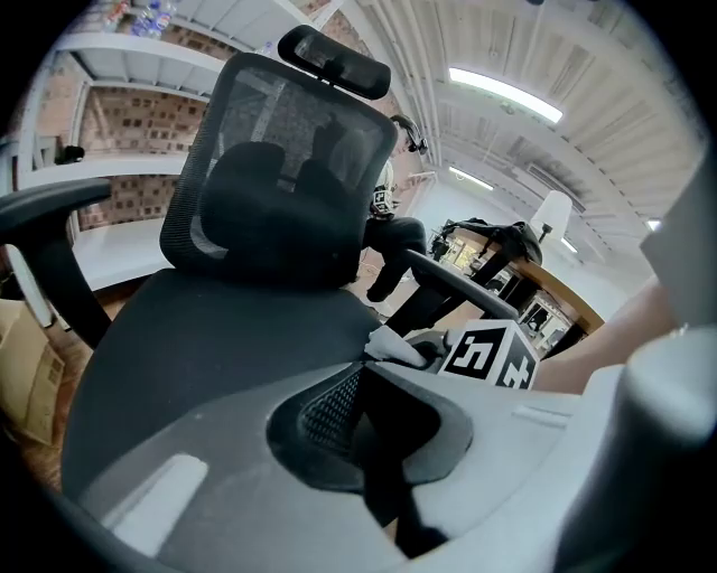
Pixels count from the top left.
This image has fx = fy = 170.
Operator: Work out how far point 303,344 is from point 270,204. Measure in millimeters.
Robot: 288 mm
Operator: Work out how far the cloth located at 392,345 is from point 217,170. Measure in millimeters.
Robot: 446 mm
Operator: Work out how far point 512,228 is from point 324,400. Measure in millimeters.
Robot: 463 mm
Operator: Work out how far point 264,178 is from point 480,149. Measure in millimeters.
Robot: 4420 mm
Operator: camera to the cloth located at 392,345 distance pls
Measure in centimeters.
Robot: 23.0 cm
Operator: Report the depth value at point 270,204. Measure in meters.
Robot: 0.315 m
